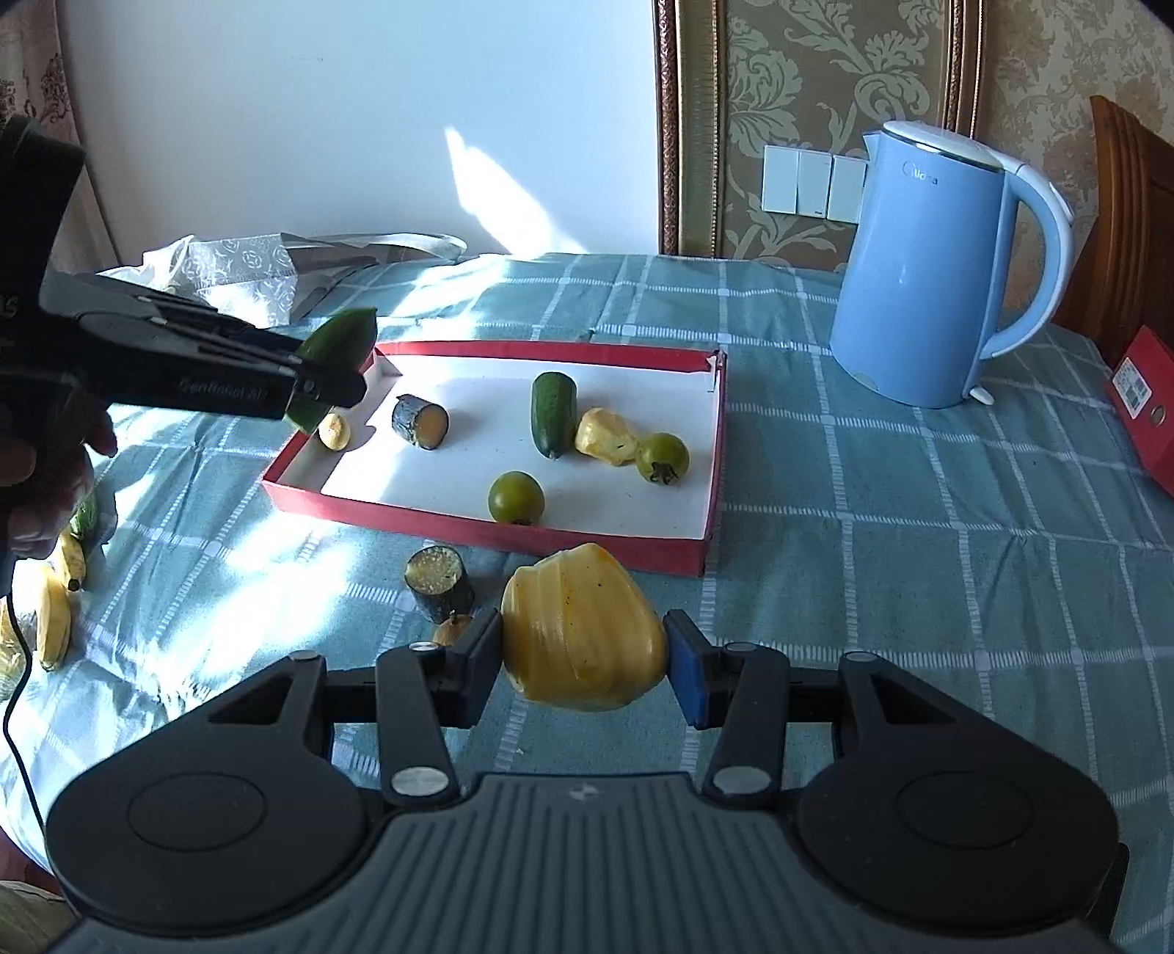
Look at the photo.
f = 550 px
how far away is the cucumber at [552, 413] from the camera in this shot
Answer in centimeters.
38.3 centimeters
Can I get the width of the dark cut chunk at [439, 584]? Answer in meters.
0.031 meters
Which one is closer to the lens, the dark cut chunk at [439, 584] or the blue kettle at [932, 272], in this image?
the dark cut chunk
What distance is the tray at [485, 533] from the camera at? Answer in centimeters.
32.2 centimeters
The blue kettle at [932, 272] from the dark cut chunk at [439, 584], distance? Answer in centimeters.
42.1 centimeters
